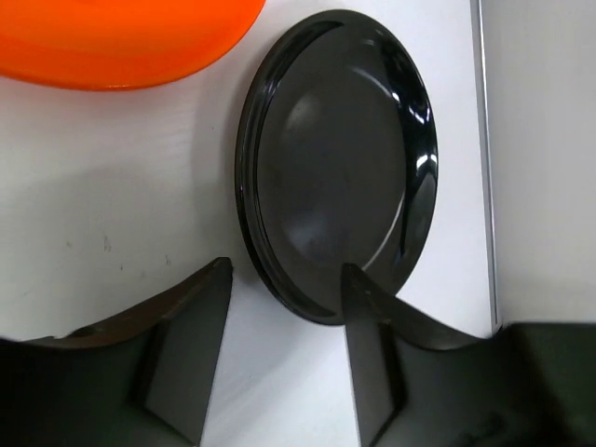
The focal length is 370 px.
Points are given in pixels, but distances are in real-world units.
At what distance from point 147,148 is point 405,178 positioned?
0.15 metres

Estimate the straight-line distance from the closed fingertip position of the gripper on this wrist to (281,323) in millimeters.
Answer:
39

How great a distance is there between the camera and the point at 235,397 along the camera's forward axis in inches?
6.33

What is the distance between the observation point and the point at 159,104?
12.6 cm

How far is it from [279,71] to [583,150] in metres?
0.34

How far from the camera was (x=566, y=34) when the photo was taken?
1.049ft

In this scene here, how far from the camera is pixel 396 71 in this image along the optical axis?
0.20 m

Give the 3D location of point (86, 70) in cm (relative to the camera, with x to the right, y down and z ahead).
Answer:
(-5.7, -4.2, 9.7)

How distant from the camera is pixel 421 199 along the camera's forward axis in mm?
223

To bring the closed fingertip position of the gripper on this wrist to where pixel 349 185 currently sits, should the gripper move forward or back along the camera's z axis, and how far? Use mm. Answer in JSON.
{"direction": "forward", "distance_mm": 40}

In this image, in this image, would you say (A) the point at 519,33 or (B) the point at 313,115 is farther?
(A) the point at 519,33

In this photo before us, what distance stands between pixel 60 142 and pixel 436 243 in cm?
24.5

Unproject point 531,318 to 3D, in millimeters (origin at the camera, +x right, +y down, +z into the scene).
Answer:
(284, 111, 441)

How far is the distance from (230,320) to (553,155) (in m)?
0.37

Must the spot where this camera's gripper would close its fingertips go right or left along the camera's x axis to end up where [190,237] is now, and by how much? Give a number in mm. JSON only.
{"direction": "left", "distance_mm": 35}

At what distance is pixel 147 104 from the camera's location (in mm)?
123

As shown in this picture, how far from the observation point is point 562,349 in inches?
1.29

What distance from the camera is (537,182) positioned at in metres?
0.38

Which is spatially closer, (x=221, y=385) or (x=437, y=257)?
(x=221, y=385)

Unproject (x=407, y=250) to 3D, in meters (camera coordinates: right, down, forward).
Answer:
(0.065, 0.014, 0.218)

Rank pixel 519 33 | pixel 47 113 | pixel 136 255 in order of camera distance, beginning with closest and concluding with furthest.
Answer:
1. pixel 47 113
2. pixel 136 255
3. pixel 519 33

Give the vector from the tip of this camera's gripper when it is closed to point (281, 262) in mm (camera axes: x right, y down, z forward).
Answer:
(-1, -1, 9)

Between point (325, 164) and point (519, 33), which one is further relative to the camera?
point (519, 33)

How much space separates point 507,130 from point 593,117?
70 mm

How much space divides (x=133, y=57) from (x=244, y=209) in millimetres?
61

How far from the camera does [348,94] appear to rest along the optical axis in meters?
0.18

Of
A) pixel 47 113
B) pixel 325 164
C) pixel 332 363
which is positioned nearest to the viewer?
pixel 47 113
